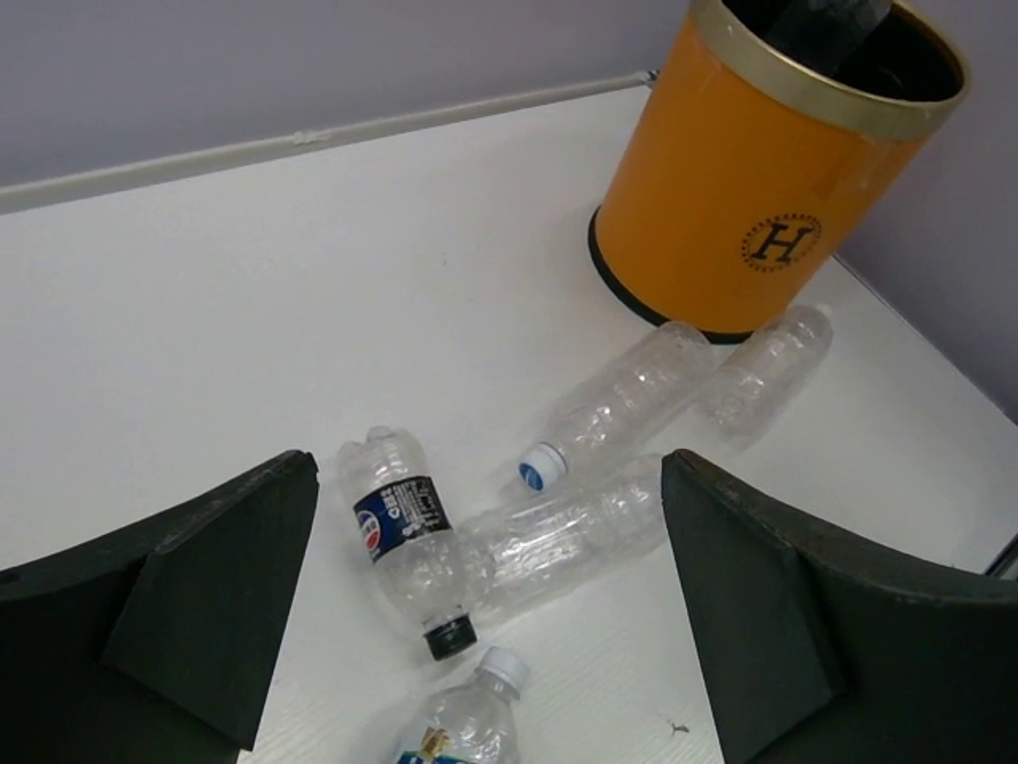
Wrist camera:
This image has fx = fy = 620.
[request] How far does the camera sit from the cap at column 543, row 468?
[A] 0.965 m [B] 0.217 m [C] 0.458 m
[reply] C
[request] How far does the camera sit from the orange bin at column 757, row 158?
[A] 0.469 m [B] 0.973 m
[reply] A
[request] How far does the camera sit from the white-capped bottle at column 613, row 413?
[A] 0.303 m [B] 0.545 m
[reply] B
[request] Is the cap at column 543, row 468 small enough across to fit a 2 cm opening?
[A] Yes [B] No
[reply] B
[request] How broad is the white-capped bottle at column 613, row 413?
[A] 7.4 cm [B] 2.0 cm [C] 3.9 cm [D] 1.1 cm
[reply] A
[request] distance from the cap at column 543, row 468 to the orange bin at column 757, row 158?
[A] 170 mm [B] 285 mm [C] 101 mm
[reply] B
